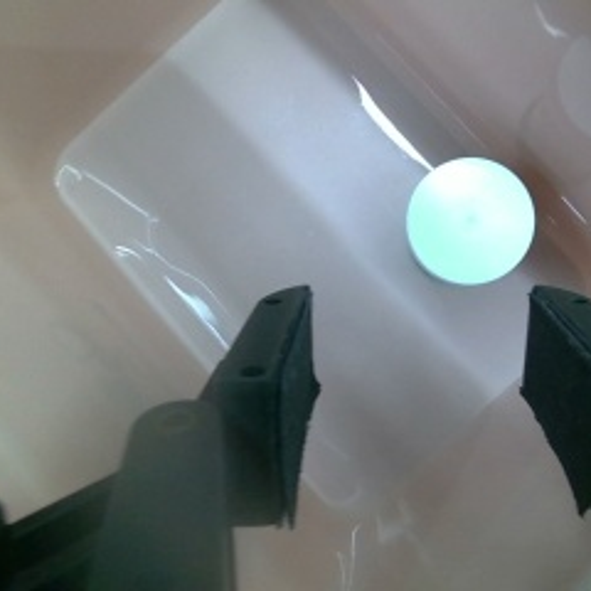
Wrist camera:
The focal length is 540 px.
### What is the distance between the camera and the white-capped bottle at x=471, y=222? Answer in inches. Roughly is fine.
That's 7 inches.

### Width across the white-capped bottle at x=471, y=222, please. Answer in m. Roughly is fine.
It measures about 0.04 metres.

